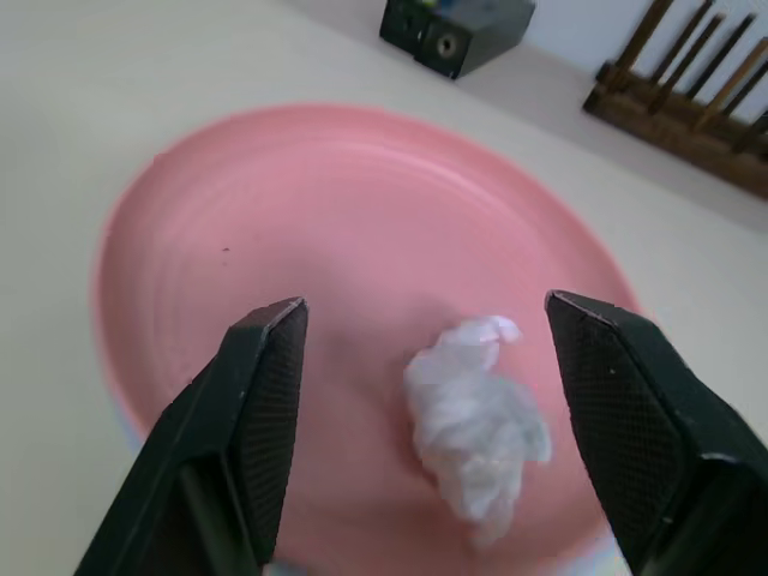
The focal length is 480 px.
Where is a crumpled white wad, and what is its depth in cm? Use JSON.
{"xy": [477, 427], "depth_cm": 15.1}
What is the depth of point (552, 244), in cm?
22.5
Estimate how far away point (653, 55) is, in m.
0.46
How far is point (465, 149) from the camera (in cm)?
24.2
